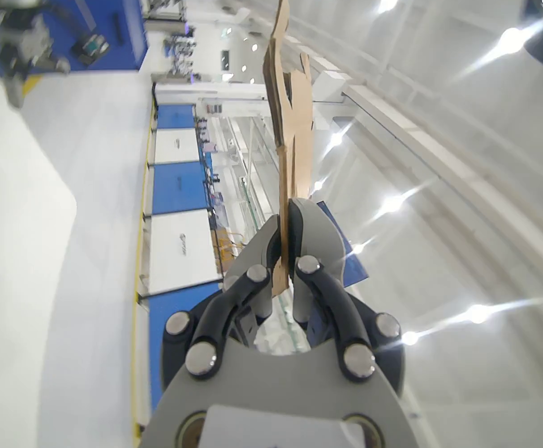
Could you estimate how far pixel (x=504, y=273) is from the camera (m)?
2.75 m

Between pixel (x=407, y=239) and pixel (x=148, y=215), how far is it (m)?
4.86 m

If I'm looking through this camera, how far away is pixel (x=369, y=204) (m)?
4.59 m

